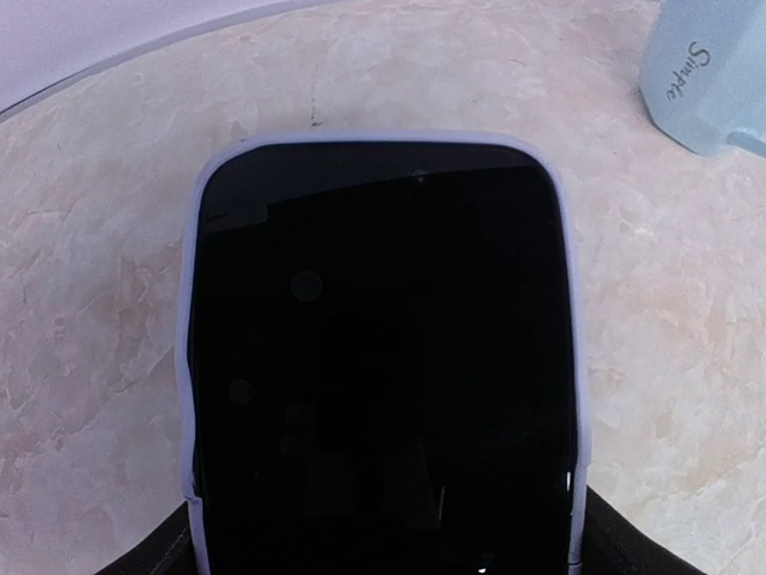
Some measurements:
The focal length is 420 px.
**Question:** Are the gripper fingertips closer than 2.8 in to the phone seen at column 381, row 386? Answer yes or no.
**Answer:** Yes

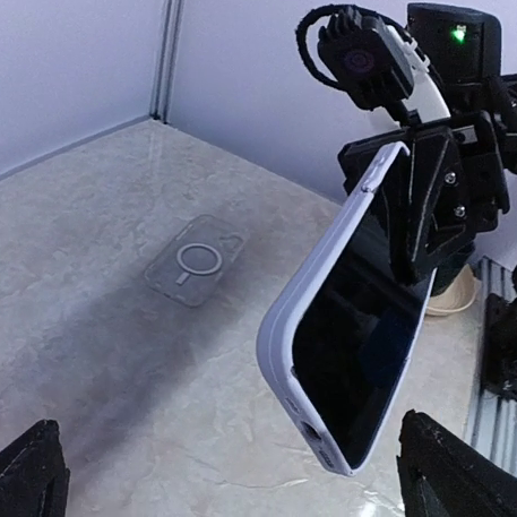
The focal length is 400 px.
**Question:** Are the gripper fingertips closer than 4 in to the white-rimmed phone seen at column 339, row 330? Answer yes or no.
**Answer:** Yes

